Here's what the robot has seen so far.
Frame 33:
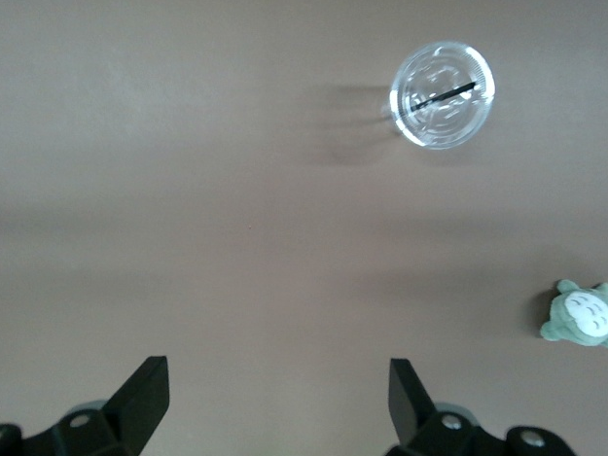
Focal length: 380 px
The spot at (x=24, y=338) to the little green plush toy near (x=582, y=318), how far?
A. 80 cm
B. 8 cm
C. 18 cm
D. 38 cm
A
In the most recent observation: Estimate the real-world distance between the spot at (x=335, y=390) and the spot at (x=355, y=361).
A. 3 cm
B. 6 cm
B
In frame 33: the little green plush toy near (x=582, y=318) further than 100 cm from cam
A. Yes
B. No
B
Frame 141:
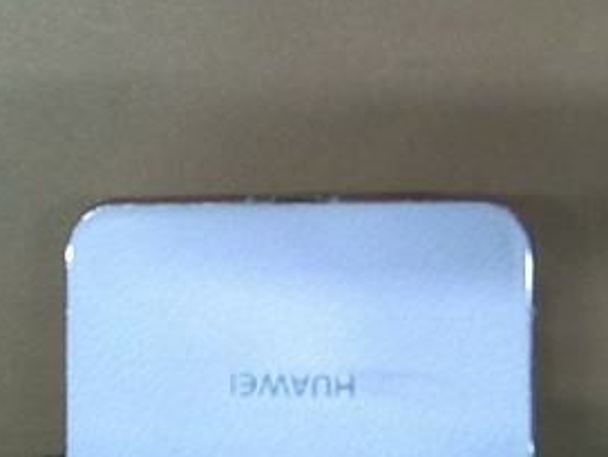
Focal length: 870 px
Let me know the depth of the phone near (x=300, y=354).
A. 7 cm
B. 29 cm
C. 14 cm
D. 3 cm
C
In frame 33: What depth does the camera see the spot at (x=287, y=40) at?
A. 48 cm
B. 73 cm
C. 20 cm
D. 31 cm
A
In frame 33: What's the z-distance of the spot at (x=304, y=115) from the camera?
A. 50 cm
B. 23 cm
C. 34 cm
A
